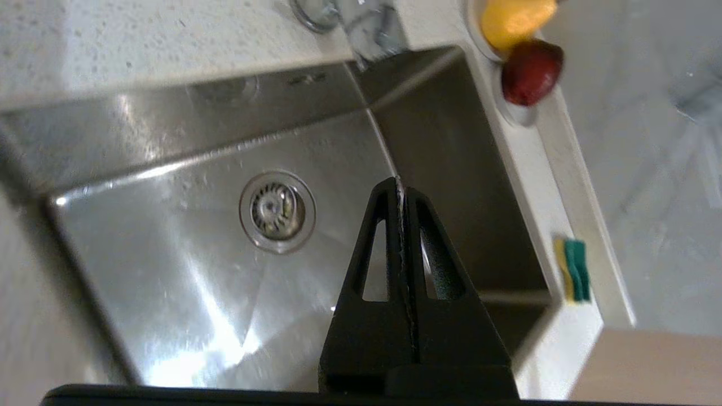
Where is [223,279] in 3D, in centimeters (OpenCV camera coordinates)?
(-17.2, 9.0, 45.5)

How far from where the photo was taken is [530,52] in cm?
50.9

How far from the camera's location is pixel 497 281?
61.0 cm

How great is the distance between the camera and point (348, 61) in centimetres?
37.5

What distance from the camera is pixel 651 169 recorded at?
51.7cm

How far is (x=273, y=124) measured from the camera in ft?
1.65

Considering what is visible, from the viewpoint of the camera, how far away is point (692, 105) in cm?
46.6

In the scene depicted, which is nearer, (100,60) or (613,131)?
(100,60)

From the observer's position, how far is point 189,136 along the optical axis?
1.282 feet

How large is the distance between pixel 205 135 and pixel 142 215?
0.11m

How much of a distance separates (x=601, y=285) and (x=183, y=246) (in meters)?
0.64

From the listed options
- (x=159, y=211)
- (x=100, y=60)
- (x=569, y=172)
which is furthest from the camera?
(x=569, y=172)

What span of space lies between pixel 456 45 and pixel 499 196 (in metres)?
0.23

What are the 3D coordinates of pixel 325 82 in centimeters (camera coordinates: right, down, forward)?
(-4.1, -14.0, 41.0)

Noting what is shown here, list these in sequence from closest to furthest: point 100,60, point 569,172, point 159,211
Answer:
1. point 100,60
2. point 159,211
3. point 569,172

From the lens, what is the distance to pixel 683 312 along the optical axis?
21.28 inches

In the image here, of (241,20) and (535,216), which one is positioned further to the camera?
(535,216)

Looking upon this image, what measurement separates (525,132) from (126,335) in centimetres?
59.4

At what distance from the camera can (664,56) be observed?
0.47 meters

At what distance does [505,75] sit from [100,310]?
58.1 centimetres

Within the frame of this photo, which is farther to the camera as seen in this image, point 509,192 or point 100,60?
point 509,192

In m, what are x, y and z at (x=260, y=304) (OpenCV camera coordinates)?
(-0.132, 0.127, 0.478)
